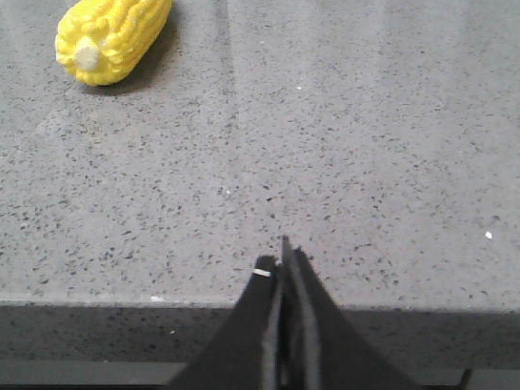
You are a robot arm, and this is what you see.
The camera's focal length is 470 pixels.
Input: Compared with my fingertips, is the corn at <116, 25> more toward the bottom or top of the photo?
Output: Top
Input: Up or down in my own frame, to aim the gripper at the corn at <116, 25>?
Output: Up
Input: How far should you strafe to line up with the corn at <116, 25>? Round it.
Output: 10 centimeters left
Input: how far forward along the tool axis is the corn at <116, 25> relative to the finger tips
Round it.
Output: Approx. 19 centimeters
